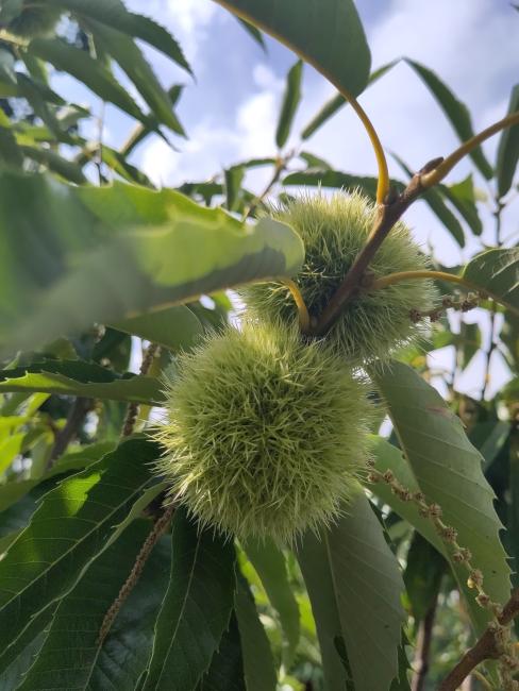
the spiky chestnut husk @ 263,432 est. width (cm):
7.1
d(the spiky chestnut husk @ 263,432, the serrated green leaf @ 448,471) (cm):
7.4
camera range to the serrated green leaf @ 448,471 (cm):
35.7
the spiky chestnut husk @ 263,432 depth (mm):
325
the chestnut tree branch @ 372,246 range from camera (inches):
12.5
